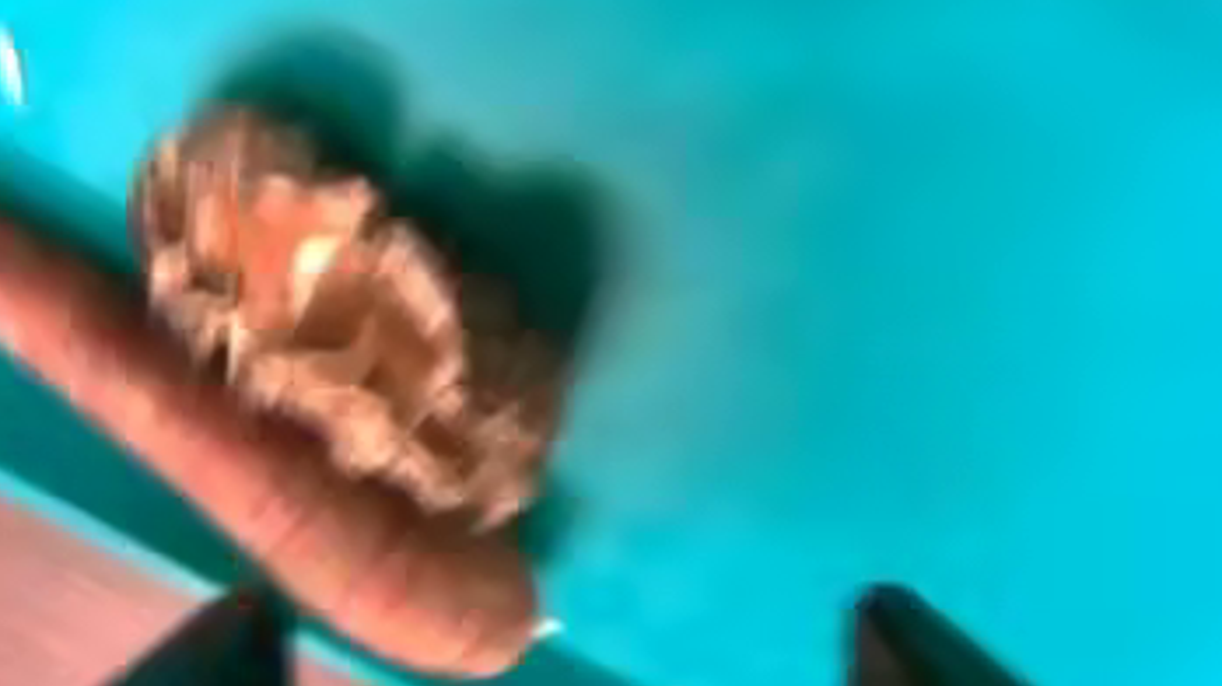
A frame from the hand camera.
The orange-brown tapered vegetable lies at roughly six inches from the camera.
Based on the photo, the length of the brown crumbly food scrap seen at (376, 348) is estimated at three inches.
